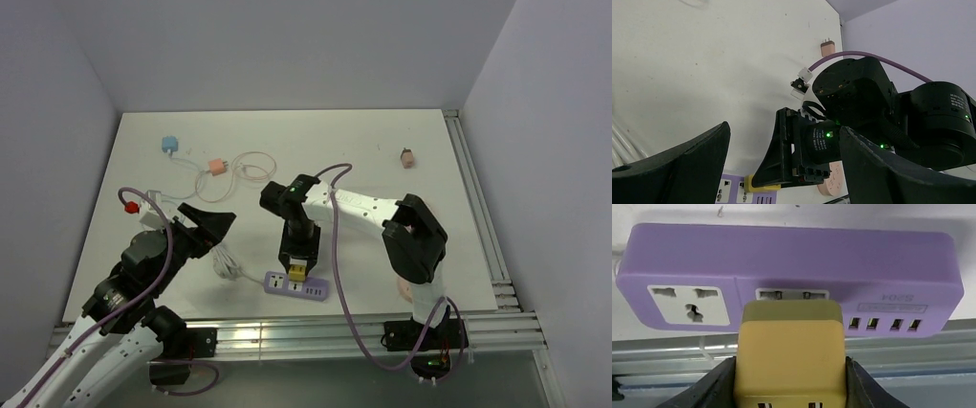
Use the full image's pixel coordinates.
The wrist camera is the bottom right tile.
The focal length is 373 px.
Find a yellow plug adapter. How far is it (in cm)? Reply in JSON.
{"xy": [789, 371], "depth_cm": 13.4}
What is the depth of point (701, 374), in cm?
32.5
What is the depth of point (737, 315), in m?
0.186
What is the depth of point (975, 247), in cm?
18.3
